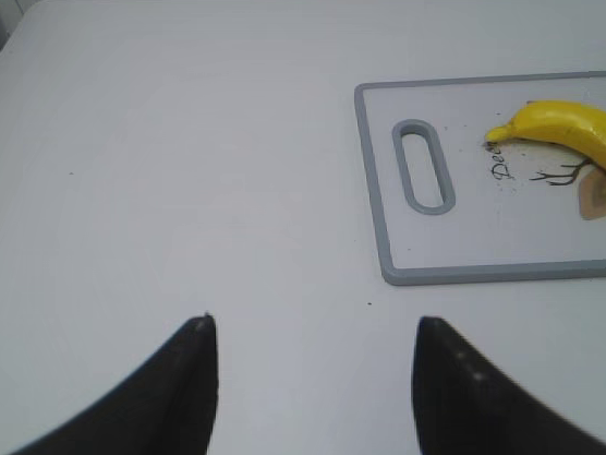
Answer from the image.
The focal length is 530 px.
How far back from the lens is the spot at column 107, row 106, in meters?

About 0.523m from the camera.

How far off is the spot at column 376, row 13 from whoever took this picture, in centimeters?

Looks like 60.8cm.

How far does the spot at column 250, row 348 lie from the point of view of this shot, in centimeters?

Roughly 36.3cm from the viewpoint.

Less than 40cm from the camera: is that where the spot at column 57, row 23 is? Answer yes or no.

No.

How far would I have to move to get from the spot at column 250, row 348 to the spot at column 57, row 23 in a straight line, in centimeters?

I get 47.4cm.

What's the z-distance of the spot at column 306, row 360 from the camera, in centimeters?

Close to 35.7cm.

